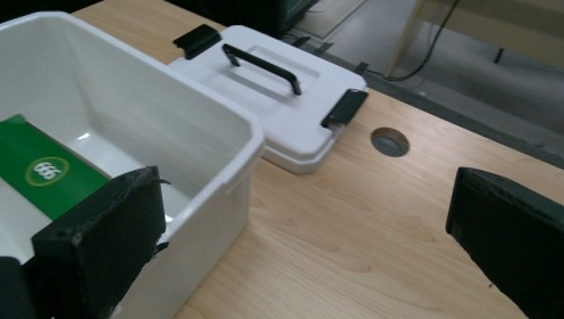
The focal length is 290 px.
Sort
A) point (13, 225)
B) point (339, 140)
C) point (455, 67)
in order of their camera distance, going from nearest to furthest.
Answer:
point (13, 225)
point (339, 140)
point (455, 67)

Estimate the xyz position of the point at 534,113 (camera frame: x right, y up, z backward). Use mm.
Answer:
(1231, 222, -1399)

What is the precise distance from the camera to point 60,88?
0.278m

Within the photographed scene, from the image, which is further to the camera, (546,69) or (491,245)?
(546,69)

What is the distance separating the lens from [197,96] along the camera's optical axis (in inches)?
8.08

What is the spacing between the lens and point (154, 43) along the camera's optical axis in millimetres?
457

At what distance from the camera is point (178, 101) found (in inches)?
8.76

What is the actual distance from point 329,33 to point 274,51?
1.427 m

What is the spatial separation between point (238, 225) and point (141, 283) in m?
0.104

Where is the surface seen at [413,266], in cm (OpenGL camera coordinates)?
(12.2, -10.0, -26.6)

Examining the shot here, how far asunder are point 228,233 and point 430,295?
0.605 feet

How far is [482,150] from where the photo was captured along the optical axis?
363 millimetres

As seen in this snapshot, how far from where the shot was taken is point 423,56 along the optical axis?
160.0 cm

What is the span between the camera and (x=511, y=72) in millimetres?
1598

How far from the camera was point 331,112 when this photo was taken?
33.0 centimetres

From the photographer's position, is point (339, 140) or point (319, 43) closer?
point (339, 140)

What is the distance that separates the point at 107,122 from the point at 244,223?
0.203 metres

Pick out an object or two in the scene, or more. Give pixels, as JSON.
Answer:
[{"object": "green carton", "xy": [47, 174]}]
